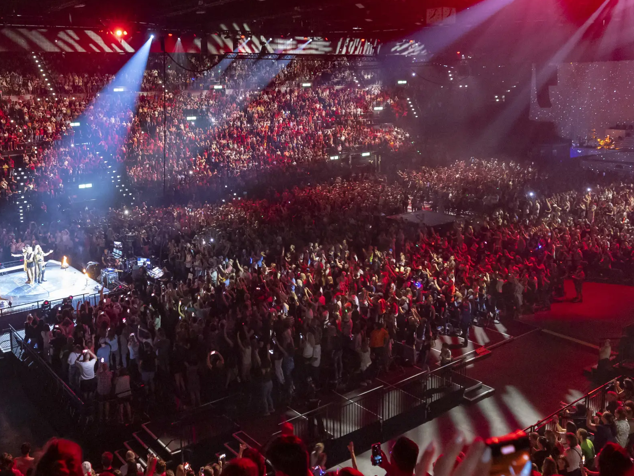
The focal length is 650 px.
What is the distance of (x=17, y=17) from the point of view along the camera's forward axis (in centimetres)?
1086

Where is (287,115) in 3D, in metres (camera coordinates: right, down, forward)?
(-1.53, -6.01, 30.74)

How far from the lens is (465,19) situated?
1716 centimetres

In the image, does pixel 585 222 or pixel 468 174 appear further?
pixel 468 174

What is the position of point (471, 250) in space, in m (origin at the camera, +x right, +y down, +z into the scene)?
(3.50, 0.19, 15.47)

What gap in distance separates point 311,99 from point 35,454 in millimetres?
26396

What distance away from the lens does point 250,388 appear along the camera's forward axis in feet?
33.2

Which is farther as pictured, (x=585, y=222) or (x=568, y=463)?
(x=585, y=222)

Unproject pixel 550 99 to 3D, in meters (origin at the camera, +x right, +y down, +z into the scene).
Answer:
(10.73, -6.59, 30.73)

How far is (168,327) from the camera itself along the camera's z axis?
10951 millimetres

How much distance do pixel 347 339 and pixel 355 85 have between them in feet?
84.0

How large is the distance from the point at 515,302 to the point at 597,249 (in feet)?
12.4

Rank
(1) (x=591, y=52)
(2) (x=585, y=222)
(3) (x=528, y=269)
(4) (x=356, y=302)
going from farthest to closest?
(1) (x=591, y=52) → (2) (x=585, y=222) → (3) (x=528, y=269) → (4) (x=356, y=302)

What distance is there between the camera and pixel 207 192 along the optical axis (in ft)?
76.3

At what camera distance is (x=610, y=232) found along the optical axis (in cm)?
1707

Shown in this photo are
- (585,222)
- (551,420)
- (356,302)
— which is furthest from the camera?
(585,222)

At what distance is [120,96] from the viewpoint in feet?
86.1

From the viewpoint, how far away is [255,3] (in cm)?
1124

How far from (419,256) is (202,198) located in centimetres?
1067

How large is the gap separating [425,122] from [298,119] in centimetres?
840

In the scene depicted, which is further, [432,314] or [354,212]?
[354,212]

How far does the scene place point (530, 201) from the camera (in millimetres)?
21647

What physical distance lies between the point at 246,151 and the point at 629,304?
16.3 metres
